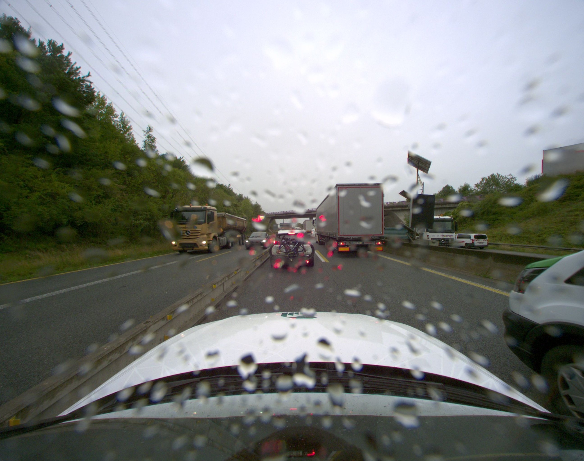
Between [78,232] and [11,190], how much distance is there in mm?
3674

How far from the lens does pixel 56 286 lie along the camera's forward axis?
6.23m

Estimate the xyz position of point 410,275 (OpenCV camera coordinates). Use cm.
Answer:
(377, 150, 723)

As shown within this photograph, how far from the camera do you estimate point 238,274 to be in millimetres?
6213

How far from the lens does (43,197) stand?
12.3 metres

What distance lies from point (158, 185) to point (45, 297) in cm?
2360

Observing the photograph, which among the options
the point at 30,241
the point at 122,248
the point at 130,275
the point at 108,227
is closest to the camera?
the point at 130,275

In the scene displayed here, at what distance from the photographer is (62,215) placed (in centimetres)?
1169

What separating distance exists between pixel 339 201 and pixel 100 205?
17.9m

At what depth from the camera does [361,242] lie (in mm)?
11699

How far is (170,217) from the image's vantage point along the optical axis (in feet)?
75.0

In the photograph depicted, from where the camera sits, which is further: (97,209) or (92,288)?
(97,209)

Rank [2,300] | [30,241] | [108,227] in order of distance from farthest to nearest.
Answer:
[108,227]
[30,241]
[2,300]

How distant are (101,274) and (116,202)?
476 inches

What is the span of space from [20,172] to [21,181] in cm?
133

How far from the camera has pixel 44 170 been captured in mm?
14118

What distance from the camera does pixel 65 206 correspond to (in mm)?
11812

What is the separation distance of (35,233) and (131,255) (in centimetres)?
429

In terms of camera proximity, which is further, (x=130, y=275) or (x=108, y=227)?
(x=108, y=227)

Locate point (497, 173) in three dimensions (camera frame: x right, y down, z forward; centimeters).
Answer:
(5129, -1389, 5559)

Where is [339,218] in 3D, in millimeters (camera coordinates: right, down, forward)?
(2311, -563, 11596)

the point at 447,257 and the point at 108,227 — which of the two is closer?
the point at 447,257

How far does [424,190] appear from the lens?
13.7 metres
